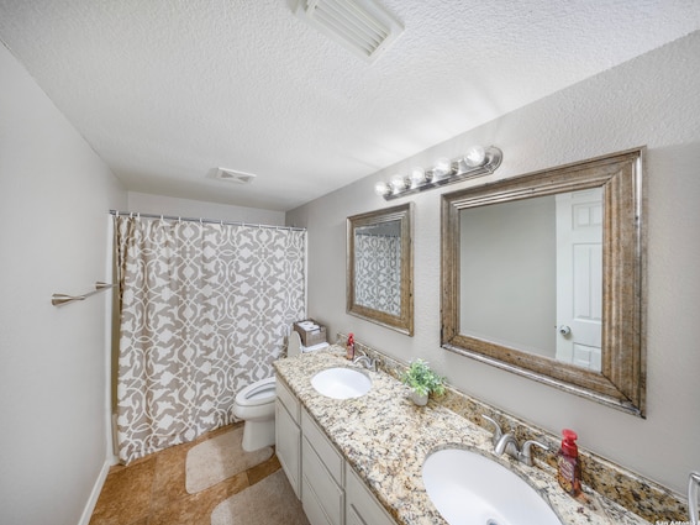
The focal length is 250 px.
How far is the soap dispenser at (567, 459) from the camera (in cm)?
82.7
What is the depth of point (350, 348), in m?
1.837
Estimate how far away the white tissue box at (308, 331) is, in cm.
223.8
